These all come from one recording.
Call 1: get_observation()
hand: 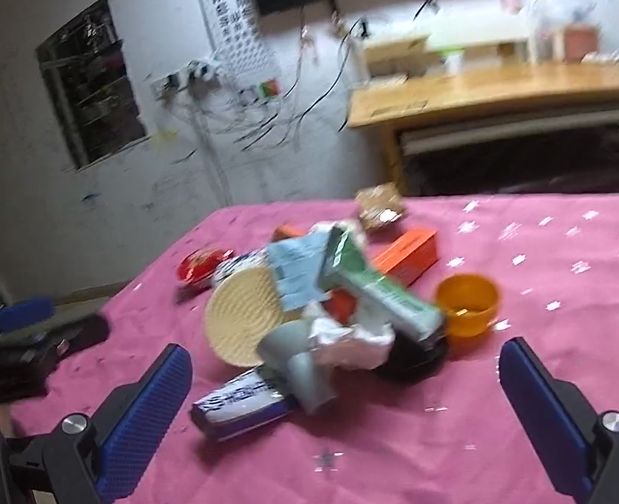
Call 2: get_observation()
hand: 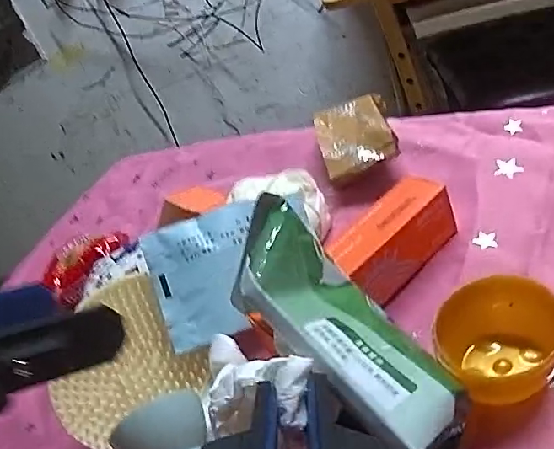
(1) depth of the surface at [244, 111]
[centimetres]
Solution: 159
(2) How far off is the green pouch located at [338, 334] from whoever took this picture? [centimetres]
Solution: 13
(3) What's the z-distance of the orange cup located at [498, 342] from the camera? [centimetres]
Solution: 16
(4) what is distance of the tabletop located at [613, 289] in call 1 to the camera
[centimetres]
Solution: 18
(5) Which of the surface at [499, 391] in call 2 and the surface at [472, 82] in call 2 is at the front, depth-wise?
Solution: surface at [499, 391] in call 2
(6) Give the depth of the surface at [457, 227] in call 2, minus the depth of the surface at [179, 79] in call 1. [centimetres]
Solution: -123
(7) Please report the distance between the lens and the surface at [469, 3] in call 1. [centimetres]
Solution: 113
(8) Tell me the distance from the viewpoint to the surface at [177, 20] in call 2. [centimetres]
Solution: 143
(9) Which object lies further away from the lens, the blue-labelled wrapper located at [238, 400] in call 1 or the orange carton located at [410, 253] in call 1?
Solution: orange carton
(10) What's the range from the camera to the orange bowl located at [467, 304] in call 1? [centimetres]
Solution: 22
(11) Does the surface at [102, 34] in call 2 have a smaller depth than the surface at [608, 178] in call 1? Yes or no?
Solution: no
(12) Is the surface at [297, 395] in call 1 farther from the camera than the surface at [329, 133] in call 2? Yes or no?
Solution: no
